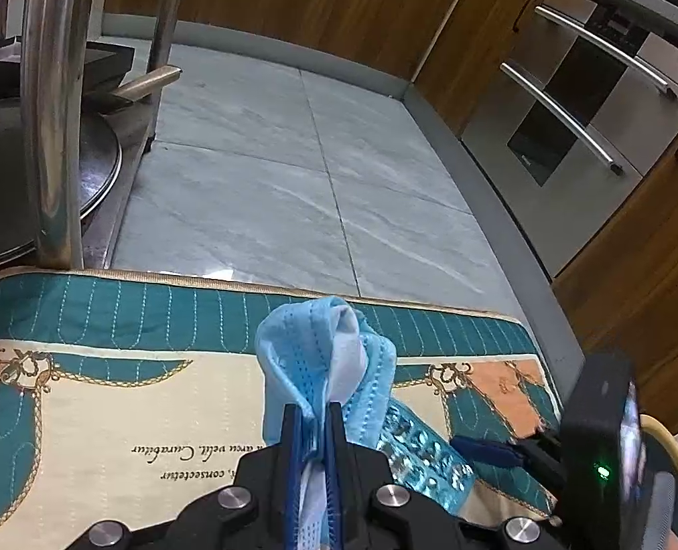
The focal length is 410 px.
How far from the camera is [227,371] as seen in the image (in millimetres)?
256

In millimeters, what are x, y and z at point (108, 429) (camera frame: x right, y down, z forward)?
(-132, 86, 198)

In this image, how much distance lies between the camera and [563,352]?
75.9cm

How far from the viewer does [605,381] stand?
6.28 inches

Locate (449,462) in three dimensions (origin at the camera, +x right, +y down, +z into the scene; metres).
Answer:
(0.081, 0.131, 0.264)

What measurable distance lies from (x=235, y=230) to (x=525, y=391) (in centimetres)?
52.8

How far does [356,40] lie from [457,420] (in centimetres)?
145.3

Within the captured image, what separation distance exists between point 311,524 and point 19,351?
0.21 m

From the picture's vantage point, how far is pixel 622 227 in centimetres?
66.1

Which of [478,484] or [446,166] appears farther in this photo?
[446,166]

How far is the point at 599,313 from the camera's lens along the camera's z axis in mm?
689

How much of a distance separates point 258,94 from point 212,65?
0.782 feet

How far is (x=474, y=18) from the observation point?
3.792ft

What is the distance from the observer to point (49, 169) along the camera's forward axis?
0.643 feet

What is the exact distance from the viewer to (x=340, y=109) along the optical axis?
4.164 ft

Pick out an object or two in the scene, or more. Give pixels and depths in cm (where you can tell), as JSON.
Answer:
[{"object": "crumpled blue face mask", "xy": [315, 348], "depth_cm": 11.9}, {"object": "printed cushion", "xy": [100, 415], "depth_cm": 20.1}, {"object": "pack", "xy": [422, 455]}]

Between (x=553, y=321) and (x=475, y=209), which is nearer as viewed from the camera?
(x=553, y=321)

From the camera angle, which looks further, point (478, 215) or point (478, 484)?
point (478, 215)
